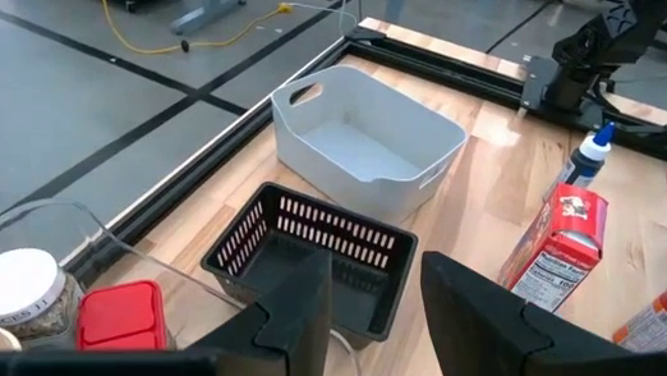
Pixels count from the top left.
Trimming one side off the image so that the small spice jar at (21, 294) stays in, which side goes, the right or left?
right

If you stood where the camera is, facing the same way, which way, left or right, would you turn your head to look straight at the small spice jar at (21, 294)?
left

